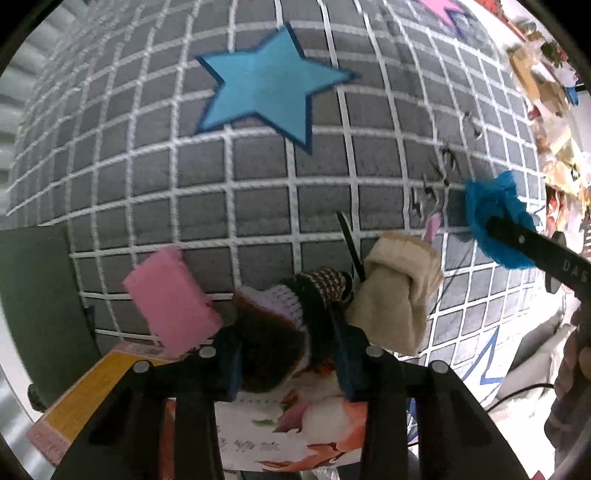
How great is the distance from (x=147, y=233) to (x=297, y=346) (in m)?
0.138

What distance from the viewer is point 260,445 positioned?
106 millimetres

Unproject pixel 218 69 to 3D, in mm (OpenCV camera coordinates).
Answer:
(-58, -146, 132)

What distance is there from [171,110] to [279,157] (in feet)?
0.322

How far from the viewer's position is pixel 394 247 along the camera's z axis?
0.135 m

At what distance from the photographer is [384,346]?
12.8cm

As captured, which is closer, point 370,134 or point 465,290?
point 370,134

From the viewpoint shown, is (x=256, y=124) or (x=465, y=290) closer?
(x=256, y=124)

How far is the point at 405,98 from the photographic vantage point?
140 millimetres

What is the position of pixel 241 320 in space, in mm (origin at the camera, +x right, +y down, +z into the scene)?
(-20, 29, 90)

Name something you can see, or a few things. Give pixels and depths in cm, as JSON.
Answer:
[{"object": "brown knitted sock", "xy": [273, 332], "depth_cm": 8.6}, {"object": "printed box", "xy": [295, 432], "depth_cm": 10.6}]

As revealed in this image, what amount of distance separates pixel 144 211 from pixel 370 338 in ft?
0.606

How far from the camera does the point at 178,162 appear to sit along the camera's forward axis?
0.142 metres

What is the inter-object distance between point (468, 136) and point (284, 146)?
180 mm

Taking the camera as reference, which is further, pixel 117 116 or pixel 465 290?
pixel 465 290

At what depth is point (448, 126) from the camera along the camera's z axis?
14.5cm

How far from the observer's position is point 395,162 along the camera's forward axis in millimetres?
149

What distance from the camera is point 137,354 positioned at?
0.143 meters
